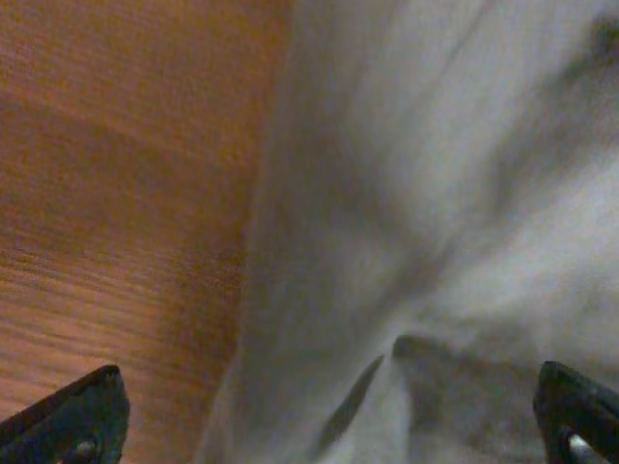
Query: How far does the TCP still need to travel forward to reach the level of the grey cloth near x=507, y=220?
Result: 7.2 cm.
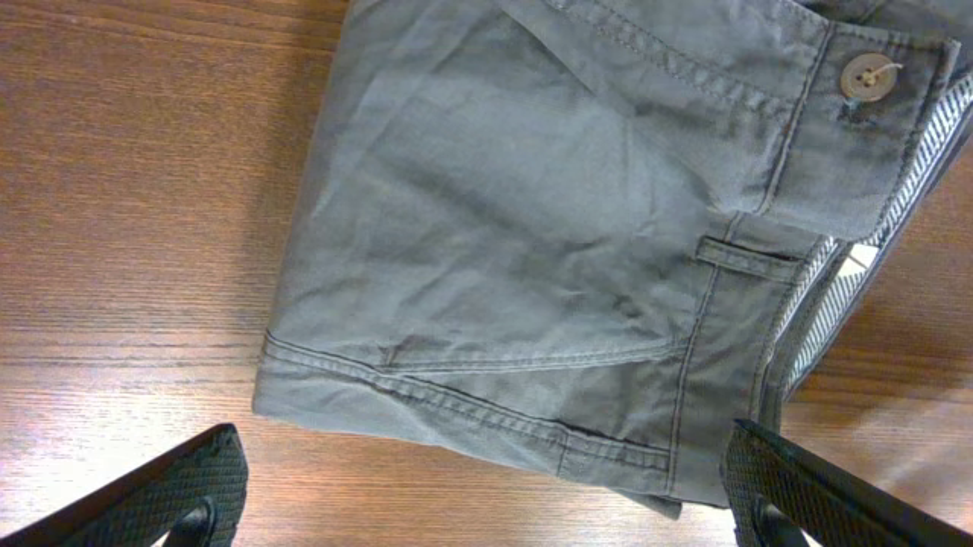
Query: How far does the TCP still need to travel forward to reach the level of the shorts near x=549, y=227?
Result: 13.9 cm.
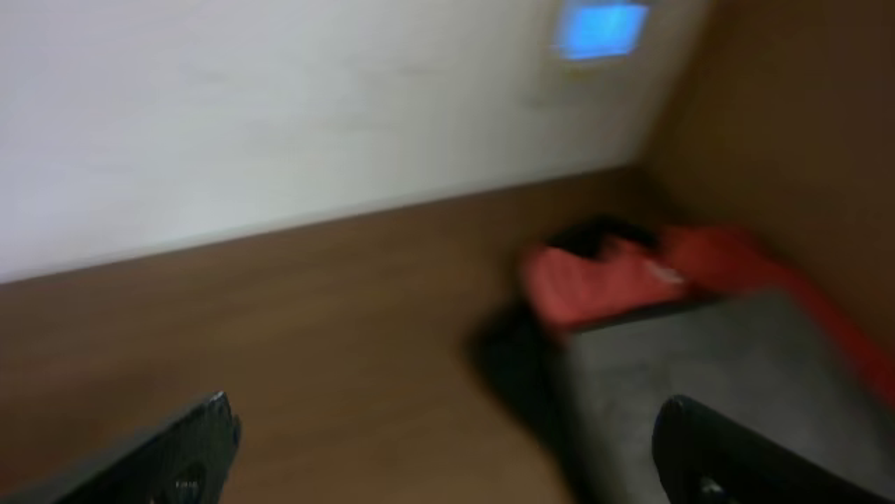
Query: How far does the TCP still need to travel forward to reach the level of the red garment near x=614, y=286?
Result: 35.3 cm.
